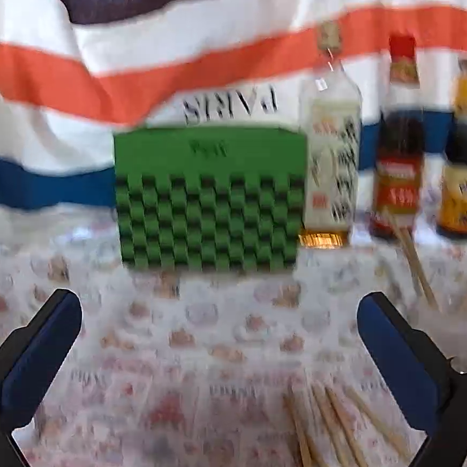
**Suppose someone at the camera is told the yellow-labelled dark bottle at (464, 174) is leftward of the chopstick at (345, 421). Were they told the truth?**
No.

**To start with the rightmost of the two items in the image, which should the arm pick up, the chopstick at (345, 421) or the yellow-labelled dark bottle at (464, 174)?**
The yellow-labelled dark bottle.

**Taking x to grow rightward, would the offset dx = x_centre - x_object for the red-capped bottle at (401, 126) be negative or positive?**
Negative.

